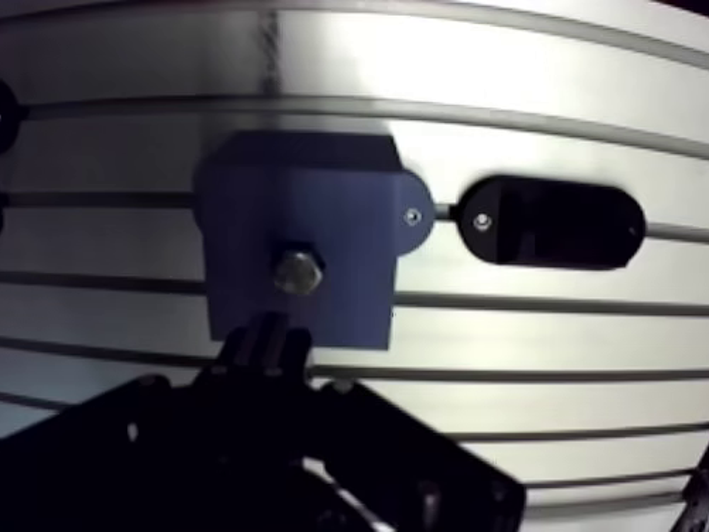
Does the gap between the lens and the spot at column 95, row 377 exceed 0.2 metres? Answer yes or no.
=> yes
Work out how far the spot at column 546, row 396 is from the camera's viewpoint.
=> 0.318 metres
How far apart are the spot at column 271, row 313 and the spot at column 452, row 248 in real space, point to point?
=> 0.132 metres
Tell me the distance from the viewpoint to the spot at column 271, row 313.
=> 0.171 metres
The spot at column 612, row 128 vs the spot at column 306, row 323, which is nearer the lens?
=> the spot at column 306, row 323
